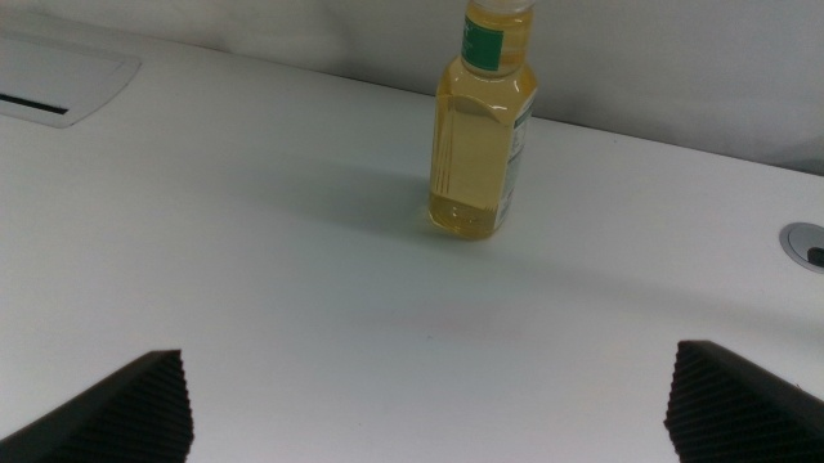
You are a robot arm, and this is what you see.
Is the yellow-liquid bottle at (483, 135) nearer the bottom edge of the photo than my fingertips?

no

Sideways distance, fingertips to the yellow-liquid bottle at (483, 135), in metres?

right 0.040

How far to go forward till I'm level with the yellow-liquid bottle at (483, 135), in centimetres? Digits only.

28.5

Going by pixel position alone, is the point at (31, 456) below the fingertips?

yes

